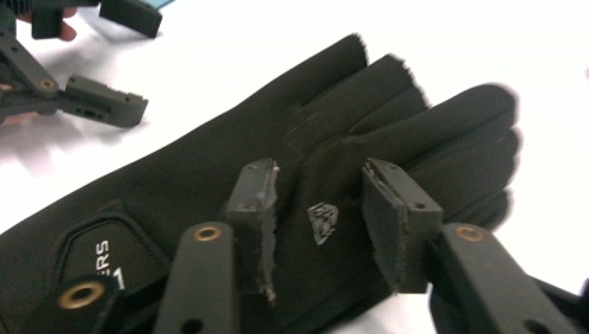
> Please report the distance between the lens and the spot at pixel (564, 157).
About 14.3 cm.
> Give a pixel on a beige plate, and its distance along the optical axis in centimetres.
Beige plate not found.
